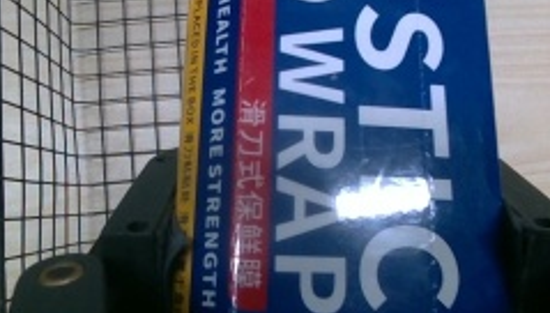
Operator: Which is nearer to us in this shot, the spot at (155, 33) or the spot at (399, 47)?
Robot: The spot at (399, 47)
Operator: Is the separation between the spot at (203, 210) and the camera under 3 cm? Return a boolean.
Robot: False
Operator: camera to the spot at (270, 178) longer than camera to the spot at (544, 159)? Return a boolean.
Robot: False
